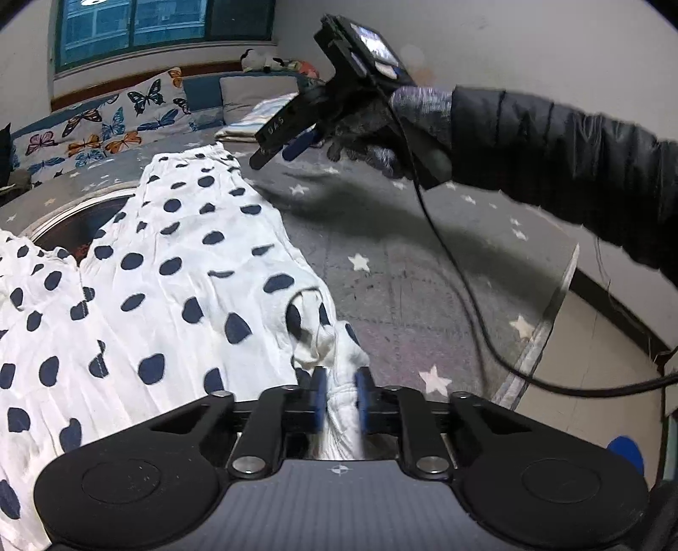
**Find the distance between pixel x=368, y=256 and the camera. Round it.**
11 inches

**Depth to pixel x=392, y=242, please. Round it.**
12 inches

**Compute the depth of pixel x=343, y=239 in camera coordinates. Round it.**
11 inches

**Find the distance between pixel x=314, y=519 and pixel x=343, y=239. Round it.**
10 inches

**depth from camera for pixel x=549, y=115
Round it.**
8 inches

